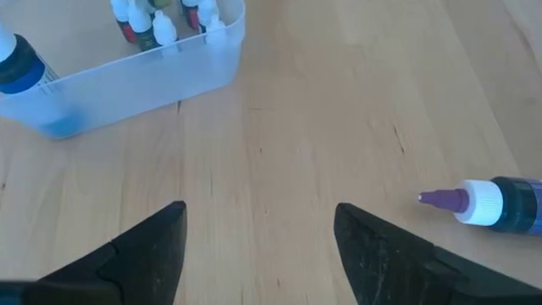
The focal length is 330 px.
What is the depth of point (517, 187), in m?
0.187
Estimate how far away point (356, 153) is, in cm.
23.8
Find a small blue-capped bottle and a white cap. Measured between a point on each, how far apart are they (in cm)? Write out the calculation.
Small blue-capped bottle: at (11, 66), depth ≈ 19.4 cm
White cap: at (483, 213), depth ≈ 18.9 cm
Difference across the image ≈ 29.5 cm
Depth difference = 19.4 - 18.9 = 0.5 cm
Distance = √(difference across the image² + depth difference²) = √(29.5² + 0.5²) = 29.5 cm
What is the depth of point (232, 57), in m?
0.242
